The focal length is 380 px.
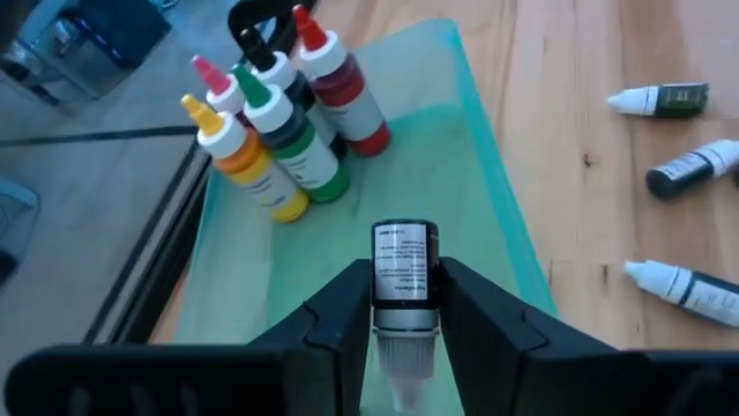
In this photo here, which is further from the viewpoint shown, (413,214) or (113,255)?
(113,255)

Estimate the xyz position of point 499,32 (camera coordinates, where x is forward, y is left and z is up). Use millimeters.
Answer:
(322, -111, 155)

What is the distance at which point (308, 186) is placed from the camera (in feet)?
0.895

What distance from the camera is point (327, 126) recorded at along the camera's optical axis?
10.63 inches

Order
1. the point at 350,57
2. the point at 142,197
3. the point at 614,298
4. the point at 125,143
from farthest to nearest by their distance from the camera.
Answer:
the point at 125,143, the point at 142,197, the point at 350,57, the point at 614,298

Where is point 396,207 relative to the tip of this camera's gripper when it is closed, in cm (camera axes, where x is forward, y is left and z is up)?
(15.9, -0.8, 2.2)

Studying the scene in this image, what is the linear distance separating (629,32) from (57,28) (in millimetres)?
3501

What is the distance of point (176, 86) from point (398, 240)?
2.704 m

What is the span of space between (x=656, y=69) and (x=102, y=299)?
1957mm

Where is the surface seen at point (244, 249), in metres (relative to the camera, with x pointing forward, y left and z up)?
(0.299, 0.102, -0.030)

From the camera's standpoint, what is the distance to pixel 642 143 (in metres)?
0.227

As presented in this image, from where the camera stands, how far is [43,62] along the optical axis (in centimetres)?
275.6

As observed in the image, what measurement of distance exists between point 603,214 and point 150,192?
206.5cm

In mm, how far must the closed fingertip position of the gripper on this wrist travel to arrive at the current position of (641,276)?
142

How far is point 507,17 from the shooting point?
328mm

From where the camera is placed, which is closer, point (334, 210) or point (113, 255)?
point (334, 210)

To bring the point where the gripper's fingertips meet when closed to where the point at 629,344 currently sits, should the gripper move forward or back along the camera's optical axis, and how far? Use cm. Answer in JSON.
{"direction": "forward", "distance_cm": 6.9}

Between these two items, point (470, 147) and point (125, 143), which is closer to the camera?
point (470, 147)

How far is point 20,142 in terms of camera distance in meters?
2.819

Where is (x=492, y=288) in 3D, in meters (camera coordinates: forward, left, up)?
(0.084, -0.027, -0.017)

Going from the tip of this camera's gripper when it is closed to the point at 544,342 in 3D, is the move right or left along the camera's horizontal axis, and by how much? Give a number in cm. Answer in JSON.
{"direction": "right", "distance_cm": 1.8}

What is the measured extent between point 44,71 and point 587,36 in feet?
12.451

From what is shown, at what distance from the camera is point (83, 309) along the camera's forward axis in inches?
63.02

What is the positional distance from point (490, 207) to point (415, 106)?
0.114 m

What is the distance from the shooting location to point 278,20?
44.9 centimetres

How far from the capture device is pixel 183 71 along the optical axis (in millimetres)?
2428

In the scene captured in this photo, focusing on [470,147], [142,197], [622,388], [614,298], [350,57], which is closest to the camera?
[622,388]
